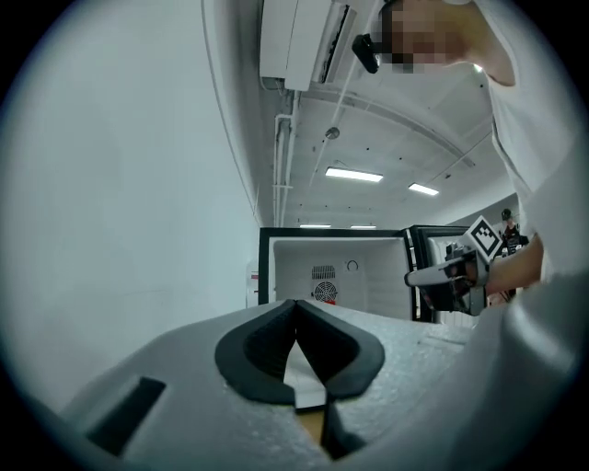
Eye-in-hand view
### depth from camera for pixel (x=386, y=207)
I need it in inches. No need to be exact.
That's 170 in.

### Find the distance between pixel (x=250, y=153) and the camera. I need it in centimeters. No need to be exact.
That's 175 cm.

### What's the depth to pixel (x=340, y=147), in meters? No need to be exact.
2.49 m from the camera.

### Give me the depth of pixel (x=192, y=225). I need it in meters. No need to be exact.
The camera is 0.59 m from pixel (x=192, y=225).

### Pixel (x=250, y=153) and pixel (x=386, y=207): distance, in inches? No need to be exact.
I get 182 in.

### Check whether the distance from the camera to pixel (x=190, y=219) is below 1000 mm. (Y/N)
Y

